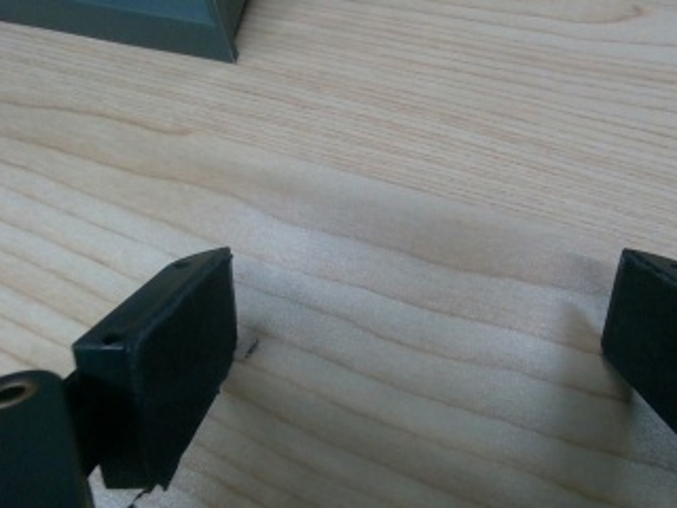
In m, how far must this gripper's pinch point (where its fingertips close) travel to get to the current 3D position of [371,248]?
0.012

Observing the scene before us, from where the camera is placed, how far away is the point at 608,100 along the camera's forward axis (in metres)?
0.127

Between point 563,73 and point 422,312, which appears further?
point 563,73

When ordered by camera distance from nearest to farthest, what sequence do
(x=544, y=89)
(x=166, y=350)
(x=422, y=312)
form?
(x=166, y=350)
(x=422, y=312)
(x=544, y=89)

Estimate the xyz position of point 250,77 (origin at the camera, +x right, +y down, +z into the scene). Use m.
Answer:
(-0.026, -0.054, 0.142)

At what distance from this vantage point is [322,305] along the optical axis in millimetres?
107

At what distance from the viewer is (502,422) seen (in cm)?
9.2

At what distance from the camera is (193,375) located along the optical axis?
0.250 ft

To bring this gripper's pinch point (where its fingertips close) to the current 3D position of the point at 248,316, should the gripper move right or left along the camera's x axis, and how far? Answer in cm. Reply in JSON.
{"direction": "left", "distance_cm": 3.8}

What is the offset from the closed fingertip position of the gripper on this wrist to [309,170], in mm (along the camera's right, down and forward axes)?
(-25, -29, 13)

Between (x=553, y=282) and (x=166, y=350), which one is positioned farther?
(x=553, y=282)

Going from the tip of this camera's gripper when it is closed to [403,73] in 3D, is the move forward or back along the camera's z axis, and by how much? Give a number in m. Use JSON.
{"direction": "forward", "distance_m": 0.027}

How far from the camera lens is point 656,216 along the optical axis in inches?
4.29

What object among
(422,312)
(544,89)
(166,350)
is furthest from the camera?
(544,89)

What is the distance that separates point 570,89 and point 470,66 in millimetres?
30

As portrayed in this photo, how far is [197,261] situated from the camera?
0.279ft

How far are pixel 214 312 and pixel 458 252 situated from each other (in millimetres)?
58

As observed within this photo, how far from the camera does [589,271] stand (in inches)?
4.11

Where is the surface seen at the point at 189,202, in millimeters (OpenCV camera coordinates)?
(-39, -14, 123)

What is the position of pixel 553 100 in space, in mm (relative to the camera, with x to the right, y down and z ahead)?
(62, -45, 128)

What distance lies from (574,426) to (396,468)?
0.037m

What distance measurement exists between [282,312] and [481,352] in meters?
0.046

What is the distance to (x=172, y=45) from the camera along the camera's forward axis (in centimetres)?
14.7

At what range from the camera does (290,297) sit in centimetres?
10.9

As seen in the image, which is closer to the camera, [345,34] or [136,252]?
[136,252]

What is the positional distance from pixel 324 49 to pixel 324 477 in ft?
0.398

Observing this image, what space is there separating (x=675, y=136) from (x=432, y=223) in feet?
0.243
